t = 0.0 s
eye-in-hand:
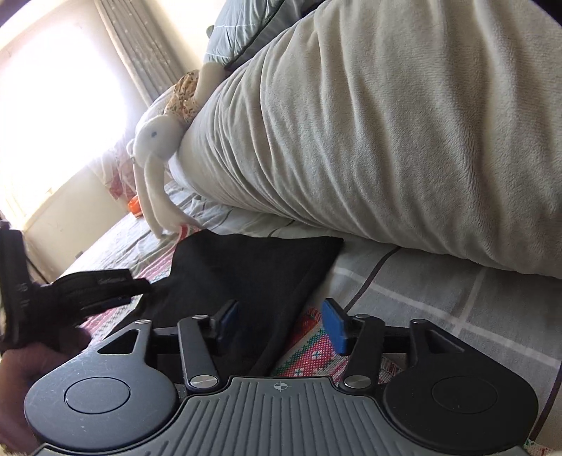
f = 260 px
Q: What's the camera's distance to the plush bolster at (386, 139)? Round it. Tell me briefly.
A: About 9 centimetres from the camera.
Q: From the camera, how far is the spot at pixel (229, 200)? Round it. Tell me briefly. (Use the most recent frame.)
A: I'd estimate 31 centimetres.
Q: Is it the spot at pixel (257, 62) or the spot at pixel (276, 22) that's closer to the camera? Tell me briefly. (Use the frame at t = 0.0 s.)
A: The spot at pixel (257, 62) is nearer.
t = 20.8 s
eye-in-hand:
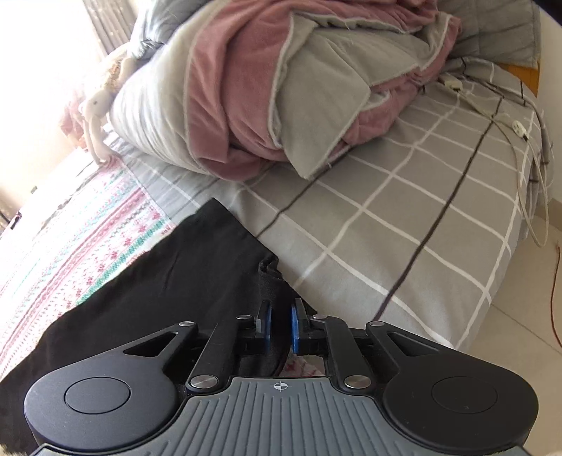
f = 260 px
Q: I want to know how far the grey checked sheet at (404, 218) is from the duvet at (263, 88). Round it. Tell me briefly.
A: Around 16 centimetres.
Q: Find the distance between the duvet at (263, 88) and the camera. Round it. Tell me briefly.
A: The camera is 18 centimetres from the duvet at (263, 88).
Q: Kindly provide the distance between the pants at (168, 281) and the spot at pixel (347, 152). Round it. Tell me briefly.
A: Just about 25 centimetres.
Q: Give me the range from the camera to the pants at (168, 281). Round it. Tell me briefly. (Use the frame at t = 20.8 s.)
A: That's 25 centimetres.
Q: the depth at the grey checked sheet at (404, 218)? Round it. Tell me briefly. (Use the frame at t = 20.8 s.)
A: Roughly 22 centimetres.
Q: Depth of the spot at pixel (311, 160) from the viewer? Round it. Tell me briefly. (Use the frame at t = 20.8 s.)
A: The camera is 23 centimetres from the spot at pixel (311, 160).
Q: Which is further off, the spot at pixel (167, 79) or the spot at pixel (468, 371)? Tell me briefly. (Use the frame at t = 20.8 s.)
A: That would be the spot at pixel (167, 79).
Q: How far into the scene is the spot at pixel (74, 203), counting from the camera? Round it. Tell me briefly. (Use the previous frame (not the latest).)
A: The depth is 166 centimetres.
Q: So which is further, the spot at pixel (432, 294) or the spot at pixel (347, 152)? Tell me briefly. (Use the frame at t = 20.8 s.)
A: The spot at pixel (347, 152) is the farther one.
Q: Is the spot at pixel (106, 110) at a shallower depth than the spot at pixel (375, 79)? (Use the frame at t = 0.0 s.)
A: nope
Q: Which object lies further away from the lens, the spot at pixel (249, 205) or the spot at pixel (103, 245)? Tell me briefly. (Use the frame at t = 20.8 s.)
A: I'd go with the spot at pixel (103, 245).
